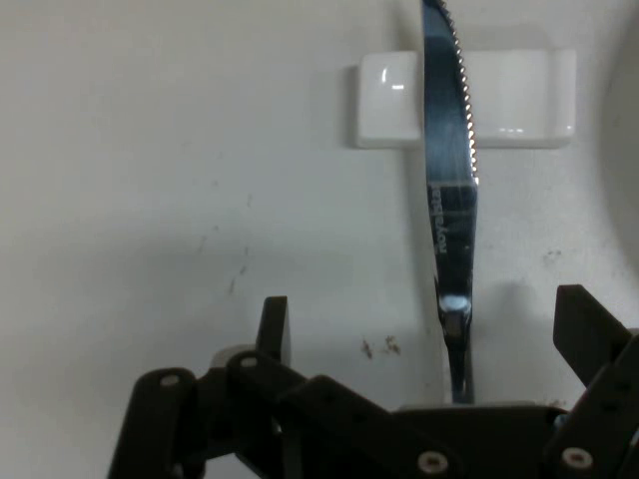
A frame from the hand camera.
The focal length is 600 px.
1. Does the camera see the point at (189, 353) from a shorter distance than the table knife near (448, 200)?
no
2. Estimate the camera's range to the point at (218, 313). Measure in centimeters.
23.5 cm
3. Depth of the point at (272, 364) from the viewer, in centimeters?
13.2 cm
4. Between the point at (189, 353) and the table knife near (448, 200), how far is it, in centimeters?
11.5 cm
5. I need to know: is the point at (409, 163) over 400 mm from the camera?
no
